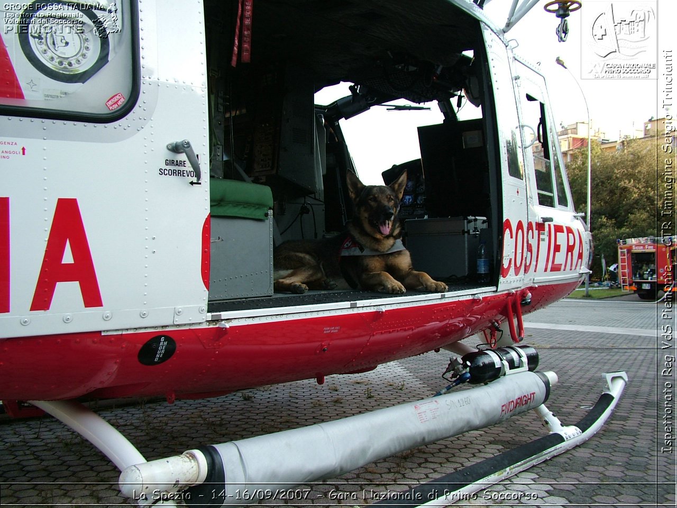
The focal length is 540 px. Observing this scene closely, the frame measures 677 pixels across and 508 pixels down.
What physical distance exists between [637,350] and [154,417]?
7.84 m

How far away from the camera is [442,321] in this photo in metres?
4.09

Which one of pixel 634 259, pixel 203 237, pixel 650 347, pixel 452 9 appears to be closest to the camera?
pixel 203 237

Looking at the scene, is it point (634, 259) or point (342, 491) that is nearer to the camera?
point (342, 491)

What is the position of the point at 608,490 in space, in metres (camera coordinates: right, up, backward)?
(1.77, -1.55, -3.51)

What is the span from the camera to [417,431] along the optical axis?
10.7 feet

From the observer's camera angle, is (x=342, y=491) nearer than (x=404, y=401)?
Yes

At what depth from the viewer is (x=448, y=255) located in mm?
5273

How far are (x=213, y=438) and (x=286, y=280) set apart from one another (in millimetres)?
1458

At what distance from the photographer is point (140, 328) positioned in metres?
2.39

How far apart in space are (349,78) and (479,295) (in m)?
3.33

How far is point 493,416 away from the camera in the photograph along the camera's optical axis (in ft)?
12.4

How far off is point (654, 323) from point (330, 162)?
10061 mm

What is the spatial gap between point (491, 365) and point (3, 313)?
3394mm

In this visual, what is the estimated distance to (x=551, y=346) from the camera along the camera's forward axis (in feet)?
31.4

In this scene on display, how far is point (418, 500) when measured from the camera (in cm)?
287

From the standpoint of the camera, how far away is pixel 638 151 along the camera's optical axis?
99.2 feet

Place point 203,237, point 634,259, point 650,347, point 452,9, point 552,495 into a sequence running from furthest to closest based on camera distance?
point 634,259 → point 650,347 → point 452,9 → point 552,495 → point 203,237

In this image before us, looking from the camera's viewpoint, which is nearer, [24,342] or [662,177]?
[24,342]

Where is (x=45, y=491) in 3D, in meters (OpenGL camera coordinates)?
(-1.84, -1.49, -3.36)

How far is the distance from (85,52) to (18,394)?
151 centimetres

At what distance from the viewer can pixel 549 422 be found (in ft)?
14.2

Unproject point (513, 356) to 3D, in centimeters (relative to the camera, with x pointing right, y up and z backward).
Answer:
(146, -86, -449)
